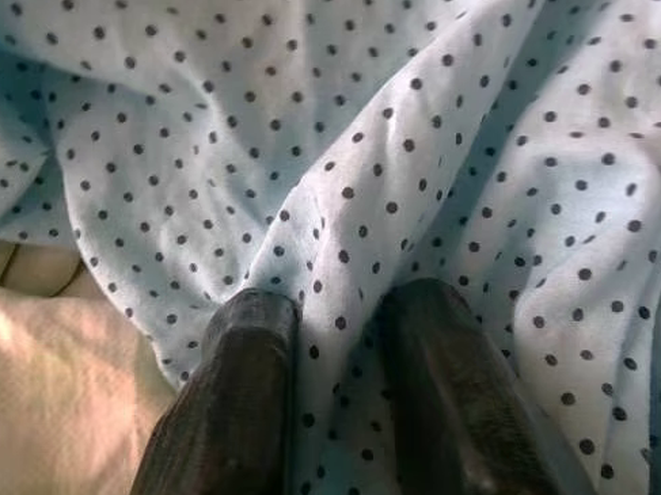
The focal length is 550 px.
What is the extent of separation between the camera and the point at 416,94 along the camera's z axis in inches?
3.68

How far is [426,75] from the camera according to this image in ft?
0.31

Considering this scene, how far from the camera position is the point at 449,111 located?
9.2 cm

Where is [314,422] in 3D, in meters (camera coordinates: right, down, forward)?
(-0.003, 0.026, 0.081)

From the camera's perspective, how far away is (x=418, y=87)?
95mm

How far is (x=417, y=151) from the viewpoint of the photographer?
93mm

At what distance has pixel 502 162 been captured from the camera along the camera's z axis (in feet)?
0.30

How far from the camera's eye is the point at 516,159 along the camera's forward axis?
0.306ft

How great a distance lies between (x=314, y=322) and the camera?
3.32 inches

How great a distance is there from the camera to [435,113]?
0.09 m
